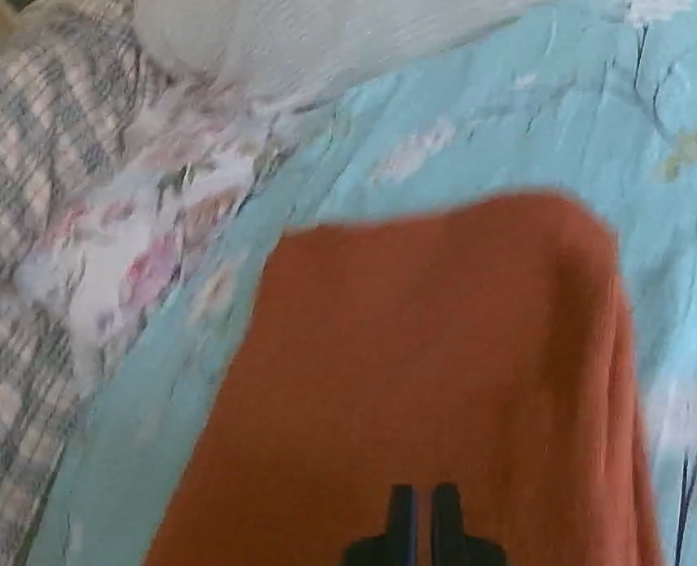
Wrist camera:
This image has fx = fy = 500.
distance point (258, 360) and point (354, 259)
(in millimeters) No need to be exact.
About 78 mm.
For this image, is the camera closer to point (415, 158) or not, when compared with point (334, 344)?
No.
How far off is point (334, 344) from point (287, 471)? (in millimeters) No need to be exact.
I'd say 68 mm.
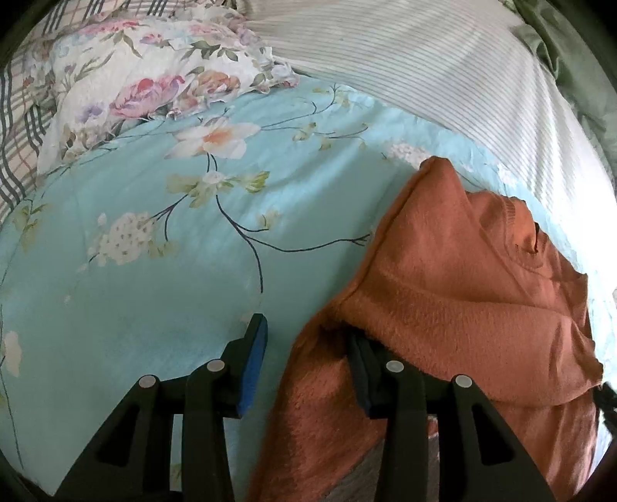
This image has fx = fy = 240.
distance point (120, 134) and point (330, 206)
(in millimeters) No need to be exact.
About 280 mm.
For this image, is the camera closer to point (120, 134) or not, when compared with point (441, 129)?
Yes.
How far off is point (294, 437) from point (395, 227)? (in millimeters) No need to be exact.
I'd say 142 mm.
